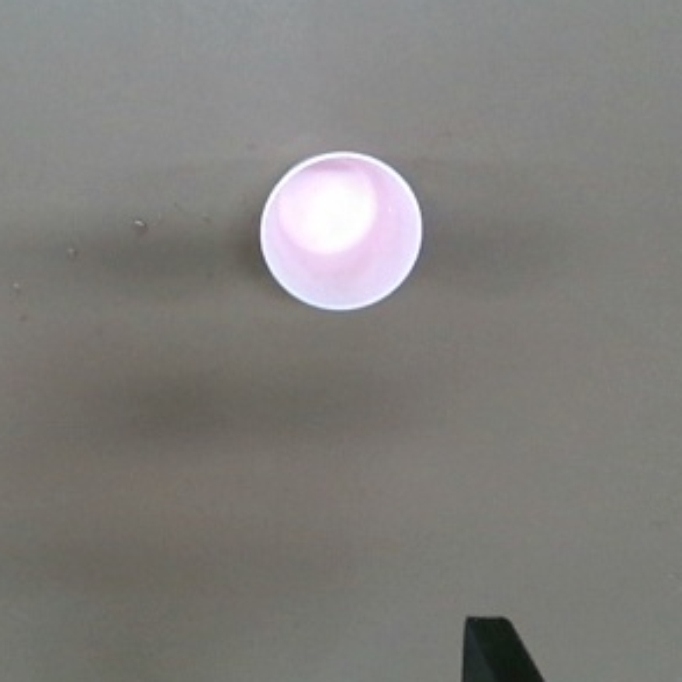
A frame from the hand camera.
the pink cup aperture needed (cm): 8.4
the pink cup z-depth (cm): 49.2
